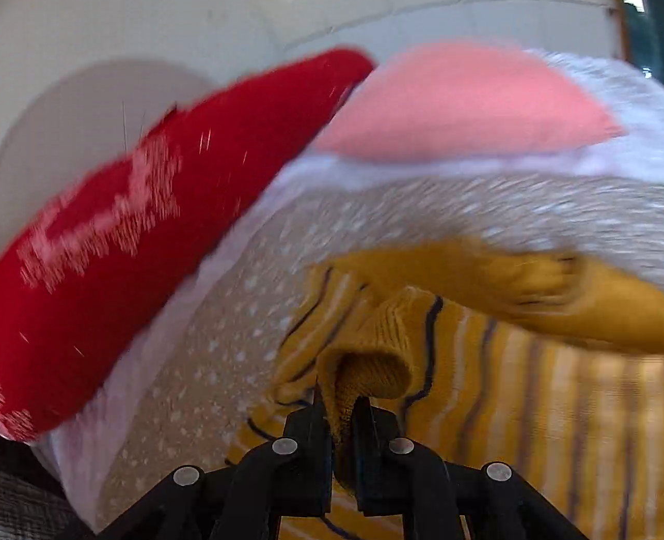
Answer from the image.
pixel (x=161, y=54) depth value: 119 cm
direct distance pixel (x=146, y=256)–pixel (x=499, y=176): 59 cm
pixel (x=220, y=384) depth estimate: 34 cm
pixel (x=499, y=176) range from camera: 42 cm
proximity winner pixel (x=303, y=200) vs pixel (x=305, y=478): pixel (x=305, y=478)
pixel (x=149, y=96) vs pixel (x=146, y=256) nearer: pixel (x=146, y=256)
